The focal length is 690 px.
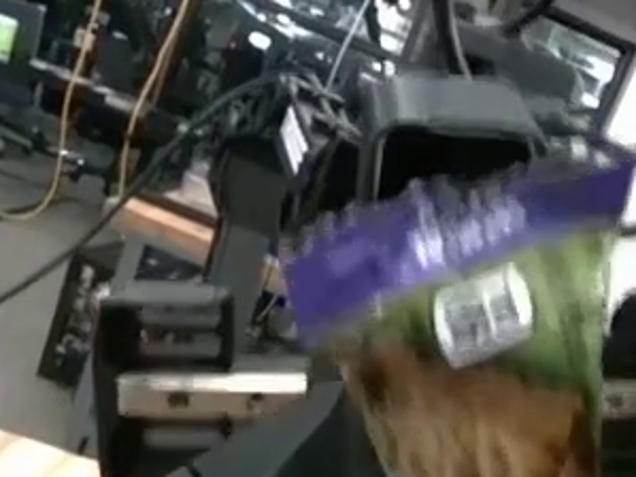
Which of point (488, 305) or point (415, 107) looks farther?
point (415, 107)

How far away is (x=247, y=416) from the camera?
187mm

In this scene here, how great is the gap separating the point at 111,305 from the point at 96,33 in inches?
179.33

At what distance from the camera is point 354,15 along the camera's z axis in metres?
4.503

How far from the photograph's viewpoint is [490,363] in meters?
0.084

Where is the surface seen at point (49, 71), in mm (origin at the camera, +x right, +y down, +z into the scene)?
(-1485, -934, 4291)

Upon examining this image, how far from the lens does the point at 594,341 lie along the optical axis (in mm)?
83

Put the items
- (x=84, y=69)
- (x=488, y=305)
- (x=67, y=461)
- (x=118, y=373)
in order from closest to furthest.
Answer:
(x=488, y=305) < (x=118, y=373) < (x=67, y=461) < (x=84, y=69)

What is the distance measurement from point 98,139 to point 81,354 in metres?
2.323

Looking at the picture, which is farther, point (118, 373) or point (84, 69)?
point (84, 69)

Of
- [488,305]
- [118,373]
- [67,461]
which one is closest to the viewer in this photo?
[488,305]

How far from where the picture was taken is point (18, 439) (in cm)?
78.1

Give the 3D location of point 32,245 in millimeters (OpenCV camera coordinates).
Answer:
(-1449, 51, 3868)

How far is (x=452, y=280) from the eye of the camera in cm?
8.4

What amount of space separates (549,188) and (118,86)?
4.496 meters

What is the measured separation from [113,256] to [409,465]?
8.482ft

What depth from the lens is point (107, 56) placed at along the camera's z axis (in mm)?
4393

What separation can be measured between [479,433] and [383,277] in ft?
0.079

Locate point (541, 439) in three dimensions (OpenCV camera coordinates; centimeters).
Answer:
(2.9, 2.6, 8.5)

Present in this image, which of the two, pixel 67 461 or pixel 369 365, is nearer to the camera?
pixel 369 365

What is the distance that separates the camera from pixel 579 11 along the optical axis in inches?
183.63

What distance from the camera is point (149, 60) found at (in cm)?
438.9

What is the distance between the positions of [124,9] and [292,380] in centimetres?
467.6
